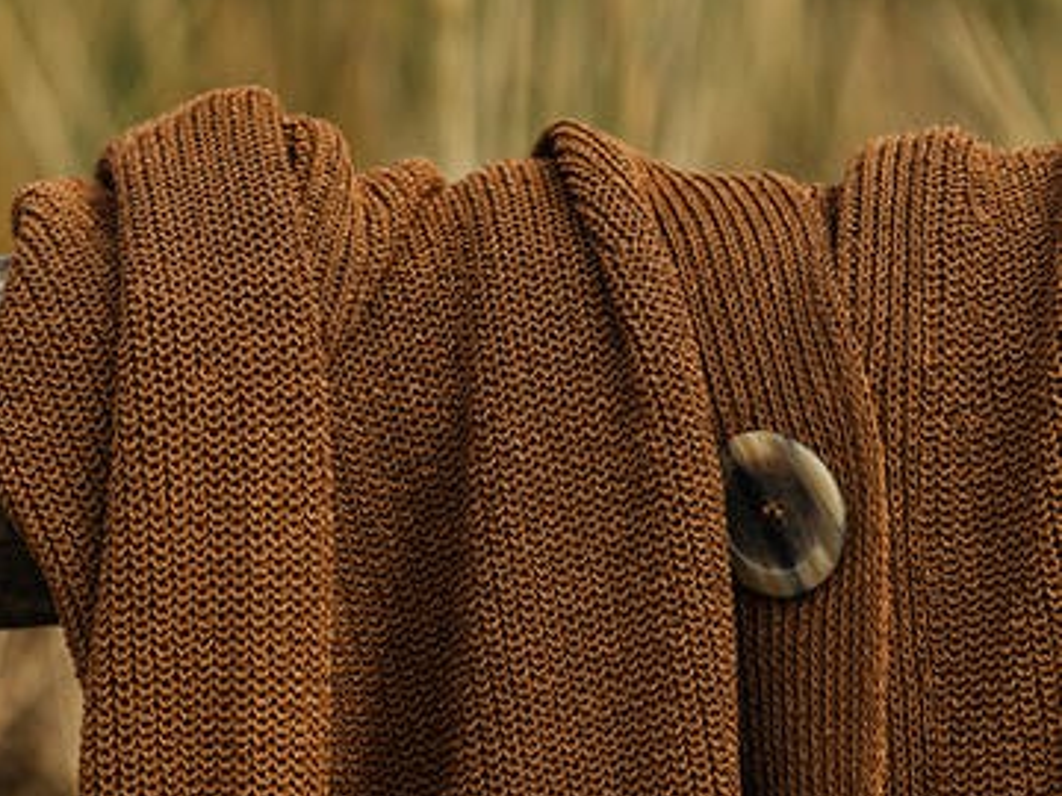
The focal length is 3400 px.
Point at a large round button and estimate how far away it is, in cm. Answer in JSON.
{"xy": [780, 514], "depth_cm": 49.3}
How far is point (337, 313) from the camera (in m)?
0.508
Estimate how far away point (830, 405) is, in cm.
49.9
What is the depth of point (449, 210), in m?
0.523
